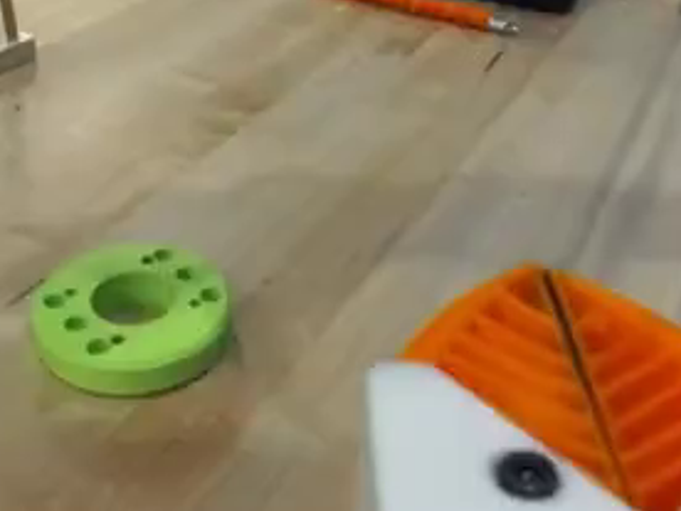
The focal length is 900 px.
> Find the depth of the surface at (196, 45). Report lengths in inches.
26.7 in
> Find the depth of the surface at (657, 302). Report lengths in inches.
18.3 in
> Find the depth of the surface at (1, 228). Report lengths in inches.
18.8 in
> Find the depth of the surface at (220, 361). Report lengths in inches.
16.0 in
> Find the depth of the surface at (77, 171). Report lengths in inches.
20.7 in
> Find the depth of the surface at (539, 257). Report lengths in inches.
19.2 in
